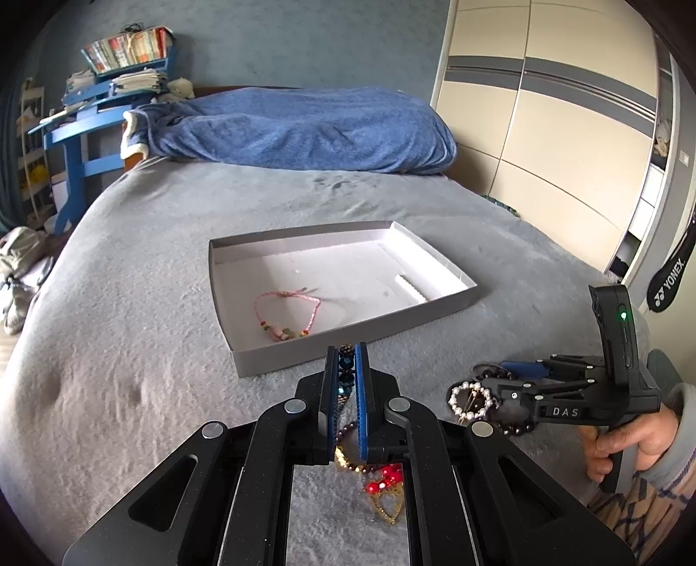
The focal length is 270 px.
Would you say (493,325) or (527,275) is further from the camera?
(527,275)

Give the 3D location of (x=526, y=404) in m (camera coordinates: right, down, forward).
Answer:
(0.142, 0.093, 0.165)

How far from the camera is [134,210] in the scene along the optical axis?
0.399m

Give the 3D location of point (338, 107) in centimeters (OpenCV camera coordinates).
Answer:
(-4.3, -79.5, 98.9)

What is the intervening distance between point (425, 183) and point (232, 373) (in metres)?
0.970

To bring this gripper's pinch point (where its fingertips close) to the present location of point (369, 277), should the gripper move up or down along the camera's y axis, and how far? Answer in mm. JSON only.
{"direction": "up", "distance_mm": 48}

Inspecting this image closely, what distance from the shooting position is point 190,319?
0.782ft

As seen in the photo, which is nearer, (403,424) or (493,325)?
(403,424)

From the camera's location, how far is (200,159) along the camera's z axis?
2.533 feet

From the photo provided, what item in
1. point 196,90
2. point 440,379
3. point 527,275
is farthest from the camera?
point 196,90

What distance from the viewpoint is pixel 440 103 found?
1.668 metres

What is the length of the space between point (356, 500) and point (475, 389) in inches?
5.57

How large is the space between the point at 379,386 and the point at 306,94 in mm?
1323

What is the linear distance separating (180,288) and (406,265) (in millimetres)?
308

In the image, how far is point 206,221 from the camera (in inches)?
16.37

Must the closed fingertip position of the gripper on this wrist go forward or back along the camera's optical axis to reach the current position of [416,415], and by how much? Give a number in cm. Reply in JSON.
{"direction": "back", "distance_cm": 6.1}

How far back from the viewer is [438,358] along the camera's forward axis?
25.2 cm

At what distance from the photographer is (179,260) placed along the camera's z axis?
0.313 m

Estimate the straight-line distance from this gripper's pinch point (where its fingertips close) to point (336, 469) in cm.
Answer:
9.2

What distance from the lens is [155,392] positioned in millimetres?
166

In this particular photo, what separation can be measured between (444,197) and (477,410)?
783 millimetres

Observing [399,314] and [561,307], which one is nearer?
[399,314]

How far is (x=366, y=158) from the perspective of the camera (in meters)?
0.953

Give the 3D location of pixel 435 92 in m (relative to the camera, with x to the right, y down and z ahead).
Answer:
(0.698, -1.566, 1.642)

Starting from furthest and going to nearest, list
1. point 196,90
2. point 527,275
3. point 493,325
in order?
point 196,90, point 527,275, point 493,325

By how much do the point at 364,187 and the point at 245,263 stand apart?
1.636 feet

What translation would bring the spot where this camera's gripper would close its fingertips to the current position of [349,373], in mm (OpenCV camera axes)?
(1, 2, -18)
